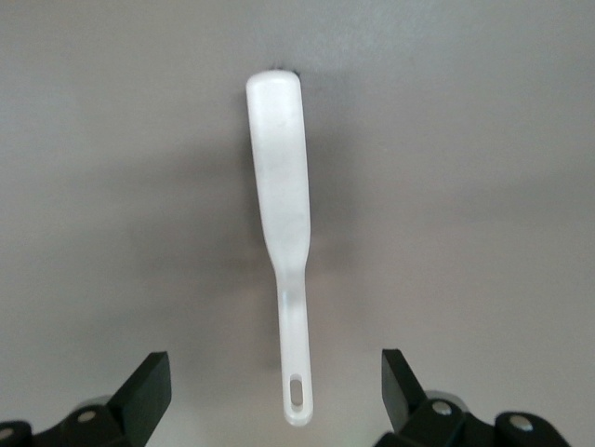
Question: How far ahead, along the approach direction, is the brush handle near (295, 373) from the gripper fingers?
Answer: 12.3 cm

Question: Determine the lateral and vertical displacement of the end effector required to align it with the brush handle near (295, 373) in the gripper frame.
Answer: 0.8 cm right; 7.7 cm down

